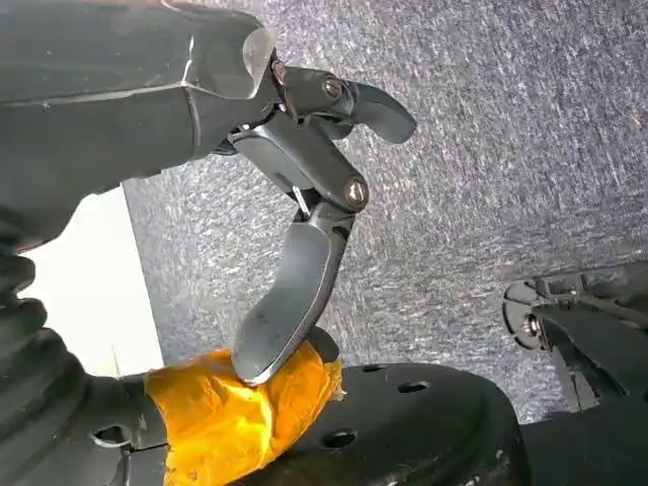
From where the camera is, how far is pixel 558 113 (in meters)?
0.529

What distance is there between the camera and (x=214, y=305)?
107.0 cm

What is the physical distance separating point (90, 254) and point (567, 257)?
1.095 metres

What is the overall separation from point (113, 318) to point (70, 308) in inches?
4.55

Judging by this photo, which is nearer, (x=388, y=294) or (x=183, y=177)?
(x=388, y=294)

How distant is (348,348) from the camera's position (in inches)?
32.26

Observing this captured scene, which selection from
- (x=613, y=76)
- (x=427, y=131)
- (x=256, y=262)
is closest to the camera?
(x=613, y=76)

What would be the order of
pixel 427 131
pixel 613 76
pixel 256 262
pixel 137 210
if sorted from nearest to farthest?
pixel 613 76 < pixel 427 131 < pixel 256 262 < pixel 137 210

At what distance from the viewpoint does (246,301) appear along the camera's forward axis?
984 mm

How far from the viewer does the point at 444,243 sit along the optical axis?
658 millimetres

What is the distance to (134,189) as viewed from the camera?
1.240 meters

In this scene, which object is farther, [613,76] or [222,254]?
[222,254]

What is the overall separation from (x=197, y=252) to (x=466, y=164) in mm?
705

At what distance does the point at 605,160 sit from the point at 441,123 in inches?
8.72

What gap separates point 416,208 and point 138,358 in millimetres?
932

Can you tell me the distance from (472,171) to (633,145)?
194mm

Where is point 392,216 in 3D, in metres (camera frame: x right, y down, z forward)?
(0.112, -0.044, 0.711)

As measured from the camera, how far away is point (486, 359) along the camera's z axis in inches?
25.18

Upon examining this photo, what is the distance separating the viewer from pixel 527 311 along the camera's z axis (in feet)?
1.884

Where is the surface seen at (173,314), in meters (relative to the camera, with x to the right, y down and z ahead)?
(-0.411, 0.196, 1.200)

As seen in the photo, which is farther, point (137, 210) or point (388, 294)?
point (137, 210)

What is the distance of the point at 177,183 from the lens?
3.589 ft

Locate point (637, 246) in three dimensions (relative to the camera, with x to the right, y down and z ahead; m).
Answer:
(0.368, 0.004, 0.493)
